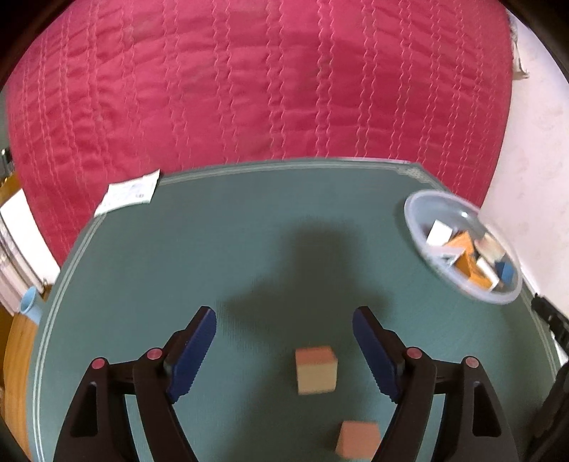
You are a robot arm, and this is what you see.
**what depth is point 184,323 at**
18.5 centimeters

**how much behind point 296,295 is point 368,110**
18.3 centimeters

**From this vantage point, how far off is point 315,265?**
23.8 centimeters

